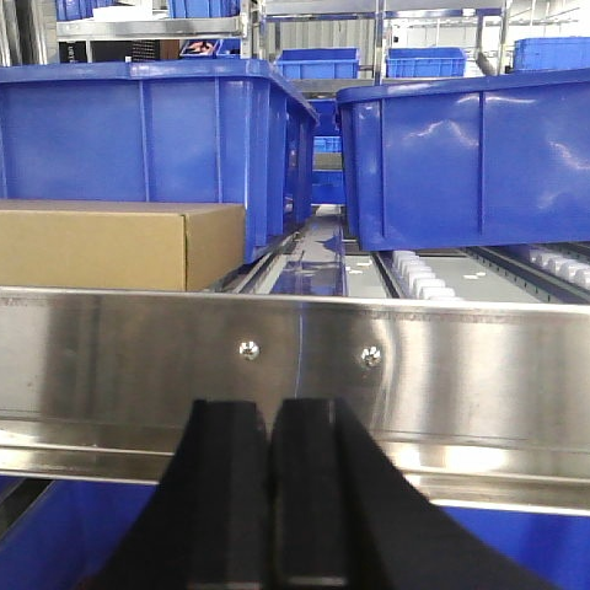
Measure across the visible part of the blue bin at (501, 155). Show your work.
True span: about 16.4 cm
Opposite edges: (496, 77), (507, 242)
Span in the image = sqrt((507 - 496)^2 + (242 - 77)^2) = 165 px
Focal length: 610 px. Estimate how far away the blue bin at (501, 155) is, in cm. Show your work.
Depth = focal length * true span / span in the image = 610 * 16.4 / 165 = 60.6 cm
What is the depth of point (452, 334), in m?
0.276
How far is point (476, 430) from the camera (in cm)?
28.3
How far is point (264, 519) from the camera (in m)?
0.081
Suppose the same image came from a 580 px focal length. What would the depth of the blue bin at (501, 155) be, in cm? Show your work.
Depth = focal length * true span / span in the image = 580 * 16.4 / 165 = 57.6 cm
